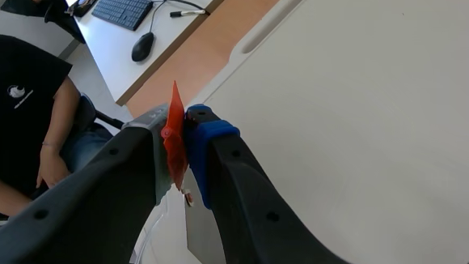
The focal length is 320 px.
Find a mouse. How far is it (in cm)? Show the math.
Location: (142, 48)
Edges: (135, 62), (150, 32)
Apparent size = √((150 − 135)² + (62 − 32)²) = 34 px
Physical size ≈ 10.0 cm
Depth = focal length × physical size ÷ apparent size = 320 × 10.0 ÷ 34 = 94.1 cm
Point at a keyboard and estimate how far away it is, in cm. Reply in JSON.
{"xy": [126, 11], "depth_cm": 109.3}
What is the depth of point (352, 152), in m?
0.25
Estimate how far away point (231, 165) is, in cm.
8.4
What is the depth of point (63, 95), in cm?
109.8
